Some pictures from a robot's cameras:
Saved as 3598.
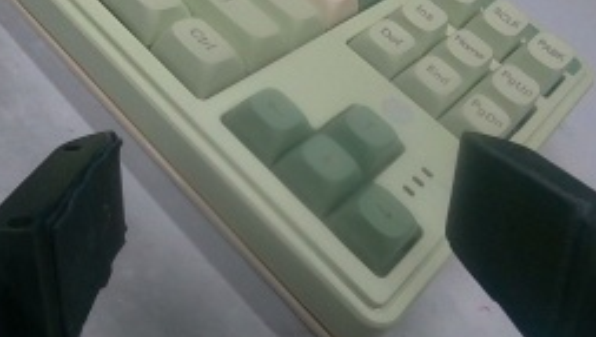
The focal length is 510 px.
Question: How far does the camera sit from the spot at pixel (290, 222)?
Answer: It's about 126 millimetres away.

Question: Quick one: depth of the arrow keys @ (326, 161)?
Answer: It's about 130 millimetres away.

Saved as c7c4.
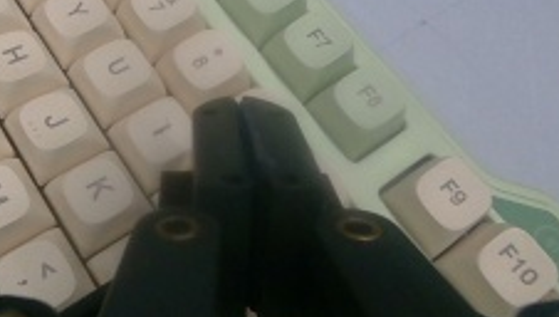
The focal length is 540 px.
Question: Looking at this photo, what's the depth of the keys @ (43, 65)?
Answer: Close to 115 millimetres.

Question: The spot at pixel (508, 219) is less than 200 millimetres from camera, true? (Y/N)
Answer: Y

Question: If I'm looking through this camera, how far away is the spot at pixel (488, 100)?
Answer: It's roughly 201 millimetres from the lens.

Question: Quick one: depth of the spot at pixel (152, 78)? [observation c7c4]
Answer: I'd estimate 121 millimetres.

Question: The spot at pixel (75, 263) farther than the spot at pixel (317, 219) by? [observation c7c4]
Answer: 25 millimetres, approximately.

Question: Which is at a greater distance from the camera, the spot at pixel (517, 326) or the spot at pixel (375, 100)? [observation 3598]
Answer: The spot at pixel (375, 100).

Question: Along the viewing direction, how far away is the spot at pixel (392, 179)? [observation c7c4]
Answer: That's 133 millimetres.

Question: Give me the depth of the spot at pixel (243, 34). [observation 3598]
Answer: The depth is 147 millimetres.

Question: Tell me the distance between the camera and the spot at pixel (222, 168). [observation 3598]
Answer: The camera is 130 millimetres from the spot at pixel (222, 168).

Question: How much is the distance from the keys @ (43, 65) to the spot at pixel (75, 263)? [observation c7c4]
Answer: It's about 46 millimetres.

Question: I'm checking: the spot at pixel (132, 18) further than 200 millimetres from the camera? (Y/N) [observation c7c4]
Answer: N

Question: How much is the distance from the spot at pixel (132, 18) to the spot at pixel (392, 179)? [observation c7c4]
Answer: They're about 73 millimetres apart.

